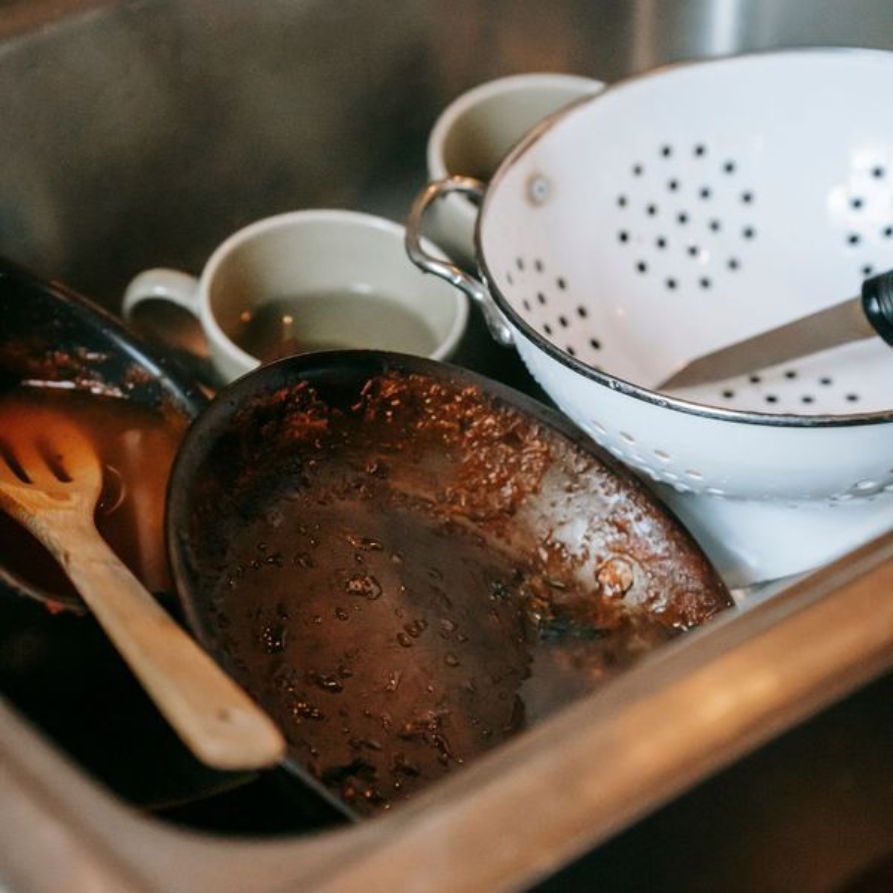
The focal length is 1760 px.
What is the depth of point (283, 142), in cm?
81.4
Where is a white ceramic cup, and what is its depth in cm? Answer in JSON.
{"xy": [310, 292], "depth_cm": 80.8}
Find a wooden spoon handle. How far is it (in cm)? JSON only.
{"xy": [173, 663], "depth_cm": 52.5}
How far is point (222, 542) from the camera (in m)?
0.607
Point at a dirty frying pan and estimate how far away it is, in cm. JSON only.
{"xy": [413, 566], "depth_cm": 64.3}
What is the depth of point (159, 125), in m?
0.767
